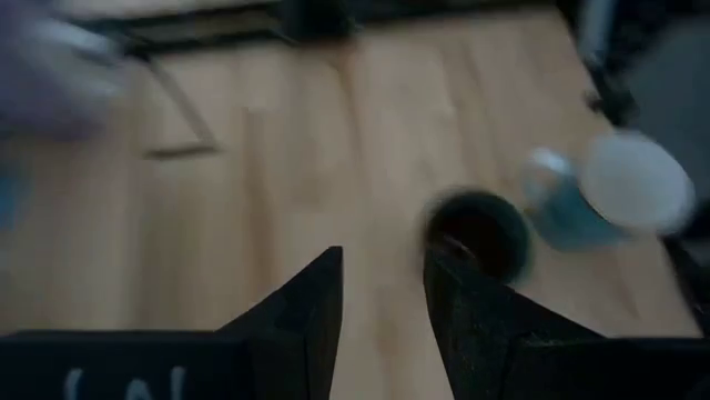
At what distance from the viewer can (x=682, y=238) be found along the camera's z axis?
408 millimetres

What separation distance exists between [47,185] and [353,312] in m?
0.338

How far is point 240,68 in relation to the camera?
20.44 inches

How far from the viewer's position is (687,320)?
38.1 cm

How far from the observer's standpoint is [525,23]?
529 millimetres

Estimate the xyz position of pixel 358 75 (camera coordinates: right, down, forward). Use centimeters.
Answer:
(0.2, -18.1, 50.7)

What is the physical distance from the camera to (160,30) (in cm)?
53.6

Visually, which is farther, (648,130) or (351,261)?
(648,130)

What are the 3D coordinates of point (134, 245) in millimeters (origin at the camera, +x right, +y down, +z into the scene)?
(-271, 50, 435)

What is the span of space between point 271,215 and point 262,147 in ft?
0.315

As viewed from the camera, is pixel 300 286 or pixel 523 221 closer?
pixel 300 286

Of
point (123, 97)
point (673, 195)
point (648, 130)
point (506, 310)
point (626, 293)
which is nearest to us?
point (506, 310)

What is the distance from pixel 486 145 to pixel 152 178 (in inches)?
17.07

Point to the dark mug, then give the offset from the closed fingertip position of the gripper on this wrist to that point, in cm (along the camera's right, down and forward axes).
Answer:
(477, 231), offset (11.4, 1.0, 26.0)

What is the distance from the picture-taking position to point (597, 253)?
1.341 feet

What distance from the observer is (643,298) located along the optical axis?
1.280ft

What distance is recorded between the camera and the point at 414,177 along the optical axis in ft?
1.475

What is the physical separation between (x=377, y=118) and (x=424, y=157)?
83 millimetres
